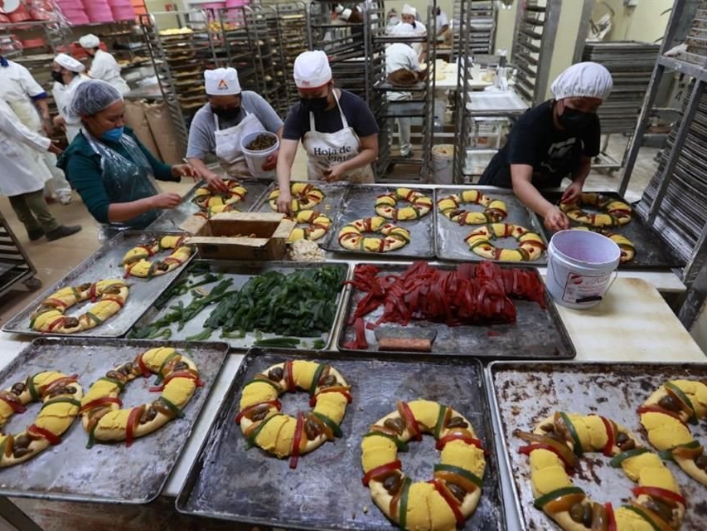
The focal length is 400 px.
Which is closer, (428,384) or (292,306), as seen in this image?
(428,384)

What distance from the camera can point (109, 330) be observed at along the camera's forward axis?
1969 millimetres

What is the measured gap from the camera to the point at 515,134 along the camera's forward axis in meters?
2.51

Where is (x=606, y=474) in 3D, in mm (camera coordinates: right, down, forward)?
(821, 676, 1262)

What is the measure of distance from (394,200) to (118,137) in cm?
191

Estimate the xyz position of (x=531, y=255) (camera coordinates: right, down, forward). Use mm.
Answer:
(994, -53, 2181)

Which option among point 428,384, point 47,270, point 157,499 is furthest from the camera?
point 47,270

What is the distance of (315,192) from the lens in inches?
119

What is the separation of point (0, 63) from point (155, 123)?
2126mm

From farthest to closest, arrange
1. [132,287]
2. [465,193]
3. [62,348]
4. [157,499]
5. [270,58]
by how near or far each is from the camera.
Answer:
1. [270,58]
2. [465,193]
3. [132,287]
4. [62,348]
5. [157,499]

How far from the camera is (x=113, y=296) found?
7.03 feet

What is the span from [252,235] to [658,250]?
2372 millimetres

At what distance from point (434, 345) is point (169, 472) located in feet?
3.61

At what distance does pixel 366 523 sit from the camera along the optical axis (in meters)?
1.21

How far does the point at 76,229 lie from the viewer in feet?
18.0

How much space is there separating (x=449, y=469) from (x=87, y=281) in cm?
219

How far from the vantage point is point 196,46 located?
6.64 metres

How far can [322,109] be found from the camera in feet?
10.0

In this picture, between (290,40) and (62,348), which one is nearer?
(62,348)

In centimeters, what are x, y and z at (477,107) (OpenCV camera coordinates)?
(154, -195, 487)

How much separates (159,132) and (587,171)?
22.5ft

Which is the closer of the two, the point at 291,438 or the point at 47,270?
the point at 291,438

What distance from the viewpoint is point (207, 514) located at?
4.08 ft
